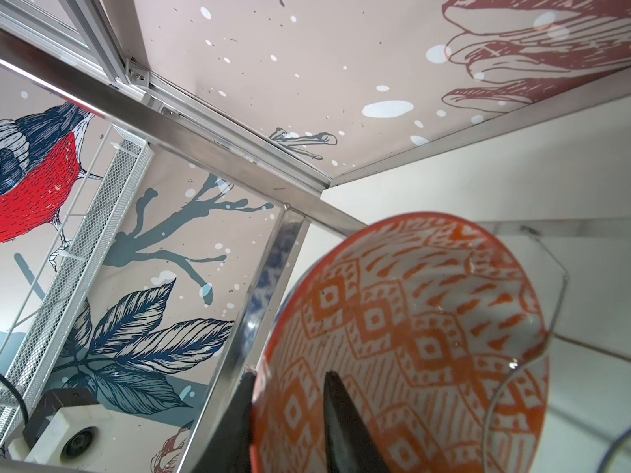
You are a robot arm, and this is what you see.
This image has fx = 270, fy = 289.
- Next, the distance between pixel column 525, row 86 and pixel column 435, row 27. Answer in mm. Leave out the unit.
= 88
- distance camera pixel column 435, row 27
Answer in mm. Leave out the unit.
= 222
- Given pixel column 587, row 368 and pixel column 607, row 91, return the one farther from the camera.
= pixel column 607, row 91
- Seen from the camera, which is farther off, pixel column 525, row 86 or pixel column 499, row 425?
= pixel column 525, row 86
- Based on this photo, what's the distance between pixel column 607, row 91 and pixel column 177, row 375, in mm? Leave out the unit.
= 664
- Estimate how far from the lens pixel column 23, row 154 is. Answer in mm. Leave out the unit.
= 402
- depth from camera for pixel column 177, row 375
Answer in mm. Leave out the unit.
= 508
